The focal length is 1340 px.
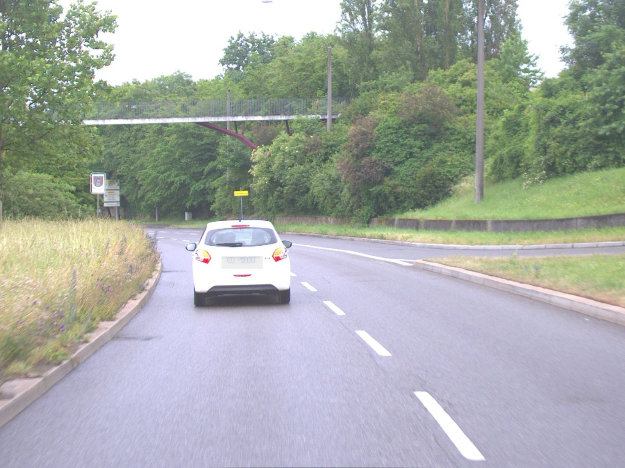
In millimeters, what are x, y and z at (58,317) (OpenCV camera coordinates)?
(-2680, 877, 14115)

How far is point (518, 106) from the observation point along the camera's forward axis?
7167cm

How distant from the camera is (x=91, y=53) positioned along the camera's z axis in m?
39.8

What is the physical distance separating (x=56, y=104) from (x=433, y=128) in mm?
30925

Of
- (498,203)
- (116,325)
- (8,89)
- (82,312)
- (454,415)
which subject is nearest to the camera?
(454,415)

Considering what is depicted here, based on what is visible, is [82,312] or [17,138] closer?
[82,312]

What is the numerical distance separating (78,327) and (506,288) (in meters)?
11.4

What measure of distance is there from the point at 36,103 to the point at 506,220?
19271 millimetres

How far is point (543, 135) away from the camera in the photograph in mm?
55672

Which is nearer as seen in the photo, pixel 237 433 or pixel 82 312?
pixel 237 433

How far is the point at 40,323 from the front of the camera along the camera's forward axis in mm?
13831

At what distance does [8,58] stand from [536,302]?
20.6 m

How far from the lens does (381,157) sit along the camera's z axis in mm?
66910

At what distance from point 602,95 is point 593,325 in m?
35.9

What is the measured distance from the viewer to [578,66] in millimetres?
57381

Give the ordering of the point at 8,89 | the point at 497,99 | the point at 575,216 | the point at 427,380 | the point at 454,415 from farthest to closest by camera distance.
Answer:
the point at 497,99 > the point at 575,216 > the point at 8,89 > the point at 427,380 > the point at 454,415

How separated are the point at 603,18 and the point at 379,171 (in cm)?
1465

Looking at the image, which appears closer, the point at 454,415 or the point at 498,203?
the point at 454,415

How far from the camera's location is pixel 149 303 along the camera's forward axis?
22.3m

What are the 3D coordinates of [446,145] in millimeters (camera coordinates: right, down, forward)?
(6650, -4366, 66471)

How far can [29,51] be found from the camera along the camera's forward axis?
39.0 meters

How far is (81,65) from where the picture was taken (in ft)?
126

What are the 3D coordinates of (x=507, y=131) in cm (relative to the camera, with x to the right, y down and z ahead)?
(888, -464, 6098)
